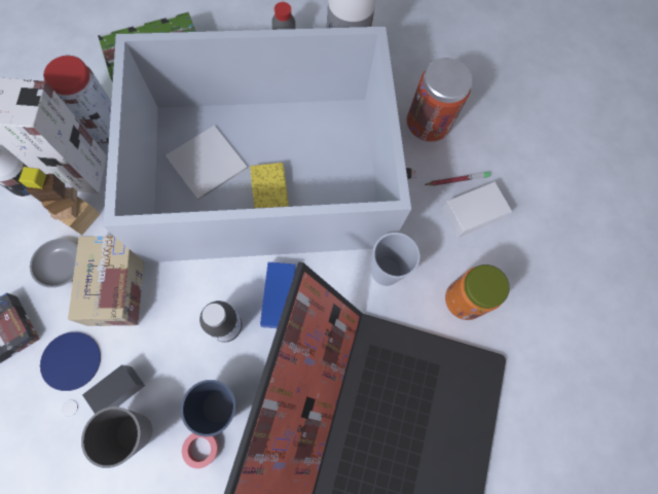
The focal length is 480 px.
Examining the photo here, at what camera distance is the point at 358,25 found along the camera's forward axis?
0.763 meters

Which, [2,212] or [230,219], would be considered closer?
[230,219]

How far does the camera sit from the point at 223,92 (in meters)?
0.829

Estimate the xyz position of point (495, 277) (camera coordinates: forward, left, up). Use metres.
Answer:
(0.683, -0.237, -0.043)

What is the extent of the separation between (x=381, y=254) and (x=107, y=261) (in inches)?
16.39

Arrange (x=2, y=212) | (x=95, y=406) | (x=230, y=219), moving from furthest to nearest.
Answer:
(x=2, y=212) → (x=95, y=406) → (x=230, y=219)

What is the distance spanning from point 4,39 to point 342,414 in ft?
2.968

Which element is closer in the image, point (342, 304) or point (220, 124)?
point (342, 304)

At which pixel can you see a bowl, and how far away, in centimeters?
(53, 262), 76.2 centimeters

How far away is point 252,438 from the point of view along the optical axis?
51.9 centimetres

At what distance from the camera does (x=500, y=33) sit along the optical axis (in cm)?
94.9

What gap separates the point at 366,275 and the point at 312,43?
1.219 ft

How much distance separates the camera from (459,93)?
74.5 centimetres

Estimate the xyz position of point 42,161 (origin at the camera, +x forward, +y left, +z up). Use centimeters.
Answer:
(70.0, 41.9, 12.6)

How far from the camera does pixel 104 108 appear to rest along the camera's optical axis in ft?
2.505

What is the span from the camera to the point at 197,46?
0.721 metres

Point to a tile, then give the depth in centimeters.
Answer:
(206, 162), 82.2 centimeters

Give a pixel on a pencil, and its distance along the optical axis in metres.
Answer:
(459,179), 0.836 metres

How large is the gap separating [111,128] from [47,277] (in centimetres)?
27.4

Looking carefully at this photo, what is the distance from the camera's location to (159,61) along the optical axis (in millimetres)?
744
